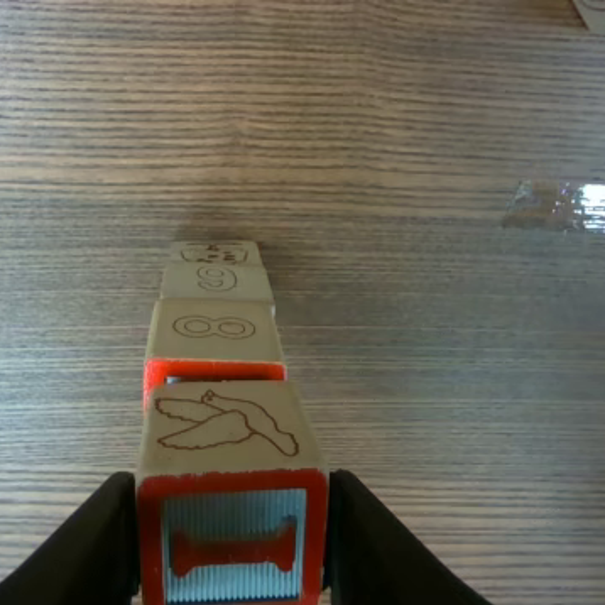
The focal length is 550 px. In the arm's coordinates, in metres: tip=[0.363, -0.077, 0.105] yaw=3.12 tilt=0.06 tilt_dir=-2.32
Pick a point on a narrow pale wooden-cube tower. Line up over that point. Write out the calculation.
Narrow pale wooden-cube tower: at (232, 475)
Where the gripper would land: (230, 499)
Error right in the picture ≈ 0.000 m
Error up in the picture ≈ 0.012 m
Picture right, in the arm's axes = (cos(yaw), sin(yaw)) = (cos(3.12), sin(3.12)) = (-1.000, 0.022)
Picture up, in the arm's axes = (-sin(yaw), cos(yaw)) = (-0.022, -1.000)
Move = error right × picture right + error up × picture up = 0.000 × (-1.000, 0.022) + 0.012 × (-0.022, -1.000) = (0.000, -0.012) m
Target = tip + move = (0.363, -0.077) + (0.000, -0.012) = (0.363, -0.089) m
Length of the move = √(0.000² + (-0.012)²) = 0.012 m
Lined up already (within 0.02 m)? 0.012 < 0.02, so yes
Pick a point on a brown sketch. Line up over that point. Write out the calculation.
Brown sketch: at (228, 419)
Where the gripper would land: (230, 499)
Error right in the picture ≈ 0.000 m
Error up in the picture ≈ 0.013 m
Picture right, in the arm's axes = (cos(yaw), sin(yaw)) = (cos(3.12), sin(3.12)) = (-1.000, 0.022)
Picture up, in the arm's axes = (-sin(yaw), cos(yaw)) = (-0.022, -1.000)
Move = error right × picture right + error up × picture up = 0.000 × (-1.000, 0.022) + 0.013 × (-0.022, -1.000) = (0.000, -0.013) m
Target = tip + move = (0.363, -0.077) + (0.000, -0.013) = (0.363, -0.090) m
Length of the move = √(0.000² + (-0.013)²) = 0.013 m
Lined up already (within 0.02 m)? 0.013 < 0.02, so yes
